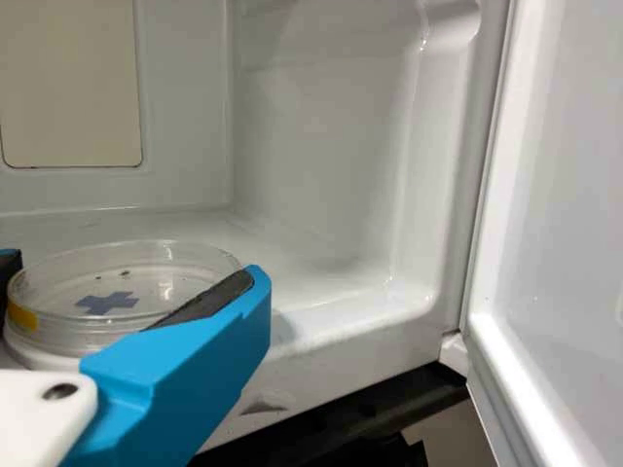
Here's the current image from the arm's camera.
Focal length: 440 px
**Question:** I need to know: is pixel x=227, y=111 over 90 centimeters from the camera? Return JSON.
**Answer:** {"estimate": false}

